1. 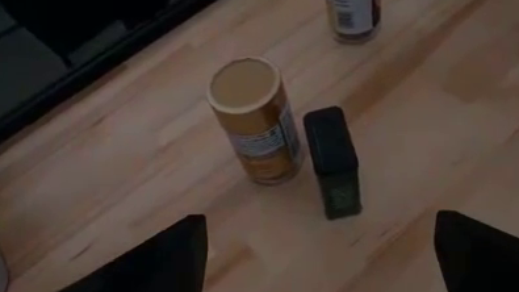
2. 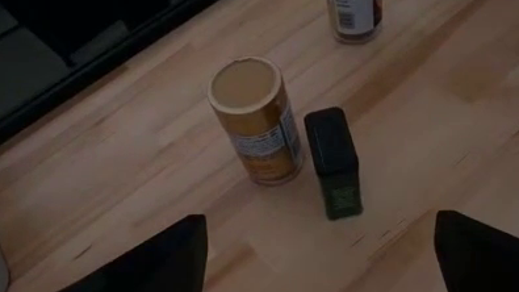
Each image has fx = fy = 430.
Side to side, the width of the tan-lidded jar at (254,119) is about 5.5cm.
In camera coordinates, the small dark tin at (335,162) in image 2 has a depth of 30.4cm.
